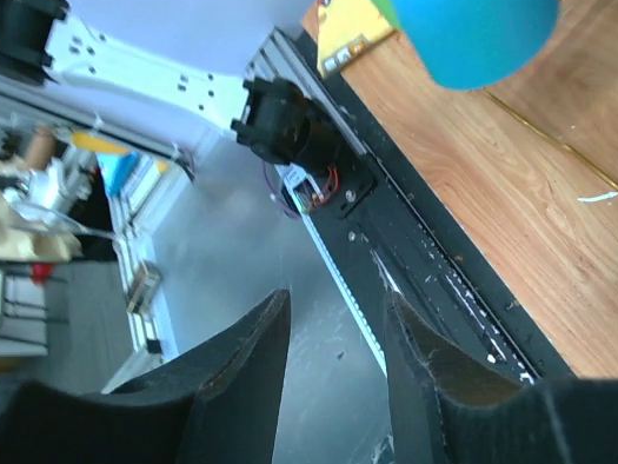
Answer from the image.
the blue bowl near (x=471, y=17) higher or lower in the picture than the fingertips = higher
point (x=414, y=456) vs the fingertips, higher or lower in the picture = lower
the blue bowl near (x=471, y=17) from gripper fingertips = 17 cm
